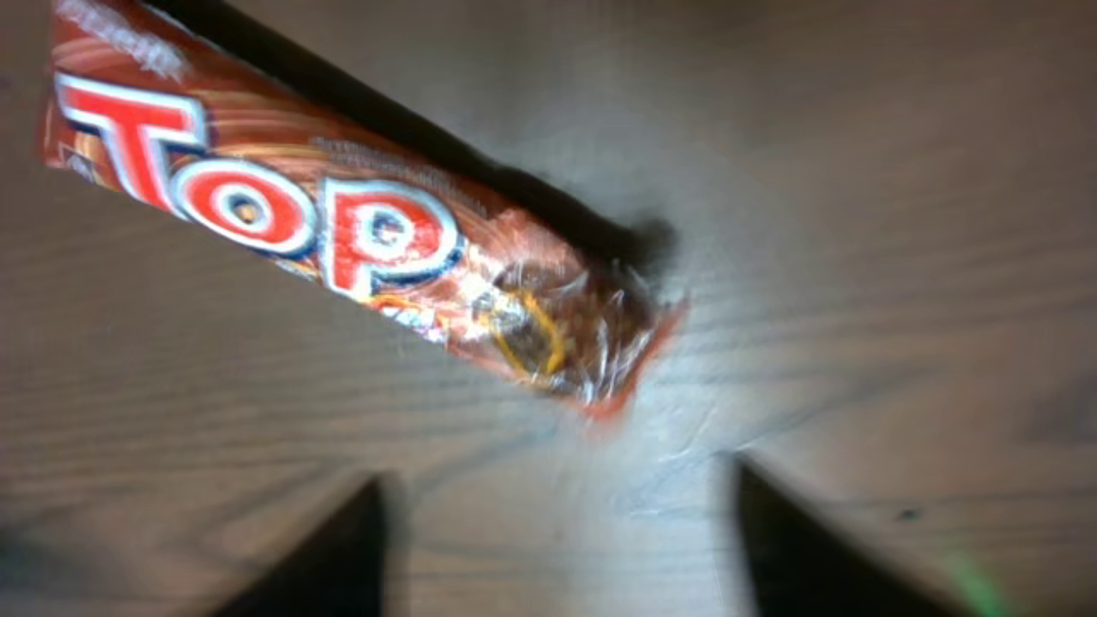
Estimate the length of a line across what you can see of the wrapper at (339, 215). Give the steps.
Real size ≈ 3.9 cm
Edges: (310, 279), (377, 136)
Size in pixels = √((377 − 310)² + (279 − 136)²) = 158 px
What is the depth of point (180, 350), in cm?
18.3
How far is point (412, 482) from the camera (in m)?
0.210
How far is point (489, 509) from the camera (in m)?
0.216
